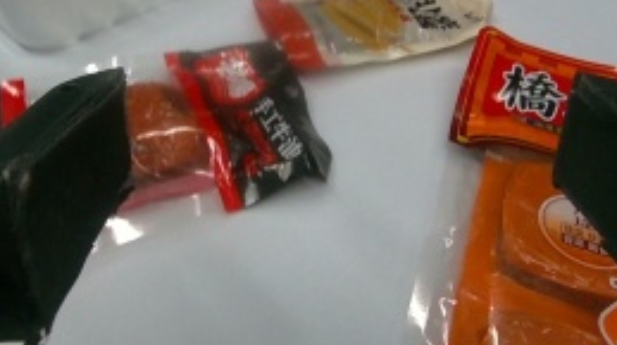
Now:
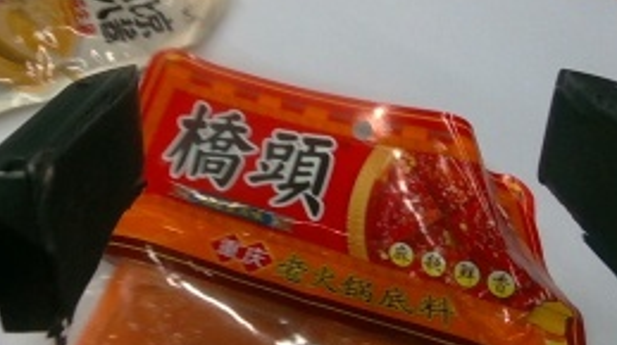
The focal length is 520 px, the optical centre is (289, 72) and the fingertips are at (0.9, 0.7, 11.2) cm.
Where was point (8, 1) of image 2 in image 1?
out of view
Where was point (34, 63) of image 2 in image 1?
[379, 33]
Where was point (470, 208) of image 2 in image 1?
out of view
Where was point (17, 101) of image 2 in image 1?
[369, 57]
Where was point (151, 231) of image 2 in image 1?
[515, 134]
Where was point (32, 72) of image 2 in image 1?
[378, 39]
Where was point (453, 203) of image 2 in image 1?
out of view
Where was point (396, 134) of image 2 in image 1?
out of view
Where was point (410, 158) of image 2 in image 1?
out of view
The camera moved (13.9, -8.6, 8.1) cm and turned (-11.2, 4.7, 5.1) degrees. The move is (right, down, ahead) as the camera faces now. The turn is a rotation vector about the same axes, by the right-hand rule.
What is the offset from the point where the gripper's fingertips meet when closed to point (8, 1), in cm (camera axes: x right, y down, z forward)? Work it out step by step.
Match in image 1: out of view, so can't triangulate
Depth ~ 25.6 cm
Right of the camera ~ -14.0 cm
Down from the camera ~ -3.6 cm
Offset = (right, down, depth) - fingertips = (-14.0, -3.6, 25.6) - (0.9, 0.7, 11.2) = (-14.9, -4.3, 14.4) cm
Would the fingertips close on that exact spot? no
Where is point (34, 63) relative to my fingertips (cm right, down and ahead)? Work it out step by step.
Match in image 1: (379, 33)
Lens distortion: small
With the camera's turn undone = (379, 33) rotated by (11.2, -4.7, -5.1) degrees = (329, -77)
Shift in x = 329 - 34 = 295 px
Pixels from centre = 329 - 289 = 40 px
Depth = (focal length * move right - pixels from centre * move ahead) / shift = (520 * 13.9 - 40 * 8.1) / 295 = (7228 - 324) / 295 = 6904 / 295 = 23.4 cm
Right of the camera = (x - centre x) * depth / focal length = (34 - 289) * 23.4 / 520 = -11.5 cm
Down from the camera = (y - centre y) * depth / focal length = (63 - 72) * 23.4 / 520 = -0.4 cm
Offset = (right, down, depth) - fingertips = (-11.5, -0.4, 23.4) - (0.9, 0.7, 11.2) = (-12.4, -1.1, 12.2) cm
Would the fingertips close on that exact spot? no
